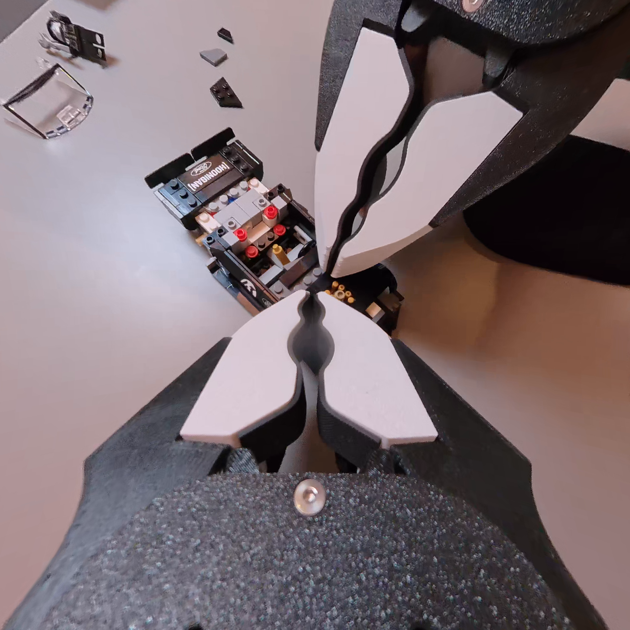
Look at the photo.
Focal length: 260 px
(1) Along the viewing direction, how far away is the grey tabletop @ (85, 289) in centimetres?
Solution: 16.1 cm
(2) What's the 3D distance the small black assembly @ (76, 41) to the grey tile @ (213, 56) in centimetres?
Solution: 9.7 cm
(3) The grey tile @ (213, 56) nearer to the lens than the partly built lego car @ (239, 218)?
Solution: no
(4) What's the spatial distance between the partly built lego car @ (239, 218) and the black wedge plate @ (224, 92) in centimetres?
Solution: 13.5 cm
(5) Determine whether the surface at (482, 451) or the small black assembly @ (76, 41) is closer to the camera.
Solution: the surface at (482, 451)
